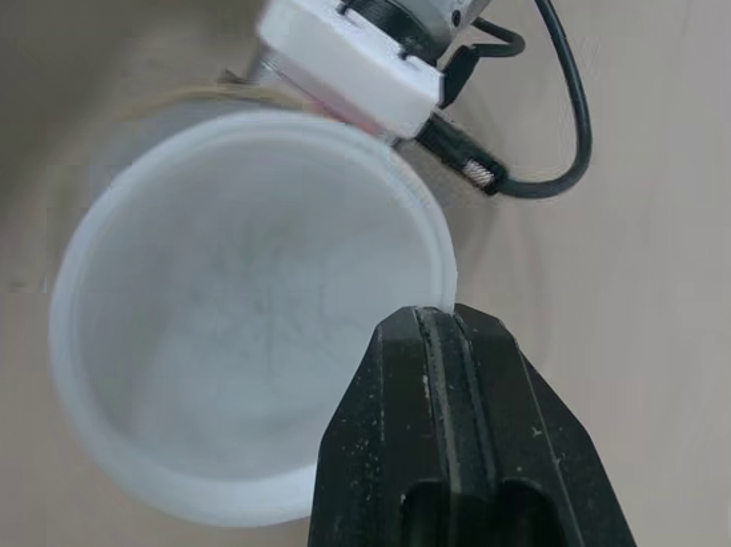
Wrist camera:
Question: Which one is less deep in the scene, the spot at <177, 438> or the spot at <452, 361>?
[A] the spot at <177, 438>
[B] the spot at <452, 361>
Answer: B

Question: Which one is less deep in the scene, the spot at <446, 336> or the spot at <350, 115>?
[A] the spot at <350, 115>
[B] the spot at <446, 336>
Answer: B

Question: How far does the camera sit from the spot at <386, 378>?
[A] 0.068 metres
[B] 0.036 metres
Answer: A

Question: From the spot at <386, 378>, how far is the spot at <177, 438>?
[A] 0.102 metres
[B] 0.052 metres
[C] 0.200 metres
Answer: B

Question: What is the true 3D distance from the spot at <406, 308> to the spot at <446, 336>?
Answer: 0.011 metres.

